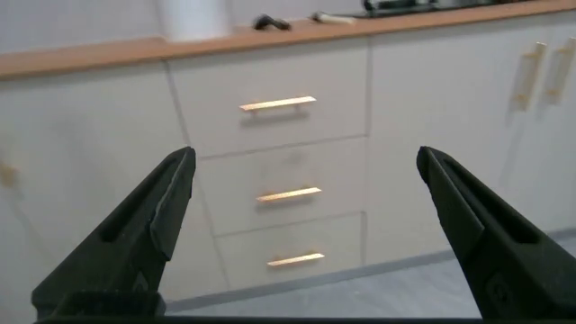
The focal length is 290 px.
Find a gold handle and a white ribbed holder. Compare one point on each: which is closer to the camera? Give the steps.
Gold handle: pixel (304, 192), depth ~ 68.2 cm
White ribbed holder: pixel (194, 19), depth ~ 50.3 cm
Compare the depths: 50.3 < 68.2
Answer: white ribbed holder
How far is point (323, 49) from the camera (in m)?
0.541
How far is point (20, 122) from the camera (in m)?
0.522
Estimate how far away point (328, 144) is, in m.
0.640
